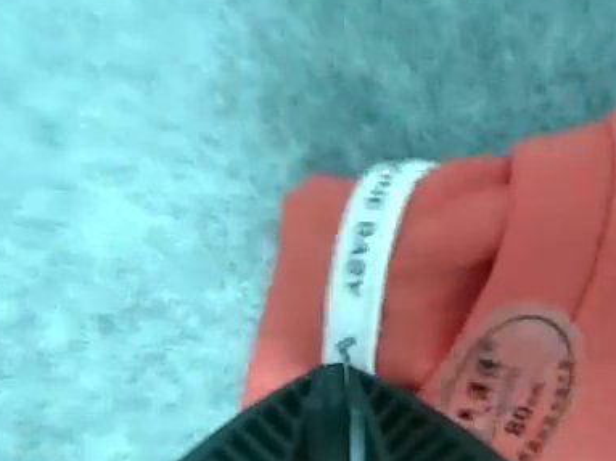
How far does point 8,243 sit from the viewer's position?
15.1cm

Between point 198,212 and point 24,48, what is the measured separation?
0.042m

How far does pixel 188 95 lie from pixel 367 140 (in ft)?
0.112

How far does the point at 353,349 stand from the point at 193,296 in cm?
3.7

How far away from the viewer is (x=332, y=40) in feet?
0.437

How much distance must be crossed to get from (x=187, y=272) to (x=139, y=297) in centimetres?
1.2

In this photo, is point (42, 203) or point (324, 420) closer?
point (324, 420)

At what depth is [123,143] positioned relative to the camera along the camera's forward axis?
0.143 meters

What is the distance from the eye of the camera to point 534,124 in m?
0.132

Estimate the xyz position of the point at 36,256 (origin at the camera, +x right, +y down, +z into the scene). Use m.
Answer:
(-0.053, 0.005, 0.151)

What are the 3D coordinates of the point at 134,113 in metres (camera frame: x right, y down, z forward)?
(-0.032, -0.022, 0.141)

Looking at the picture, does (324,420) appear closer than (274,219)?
Yes

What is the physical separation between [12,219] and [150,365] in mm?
39

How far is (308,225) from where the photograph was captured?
13.8 cm

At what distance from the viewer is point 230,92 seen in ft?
0.453

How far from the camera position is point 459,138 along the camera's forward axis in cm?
13.5

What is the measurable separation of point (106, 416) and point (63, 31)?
0.255 feet

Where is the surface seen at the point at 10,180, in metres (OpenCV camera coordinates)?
(-0.057, -0.009, 0.147)

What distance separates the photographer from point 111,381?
0.156 metres

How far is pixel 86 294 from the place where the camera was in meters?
0.152
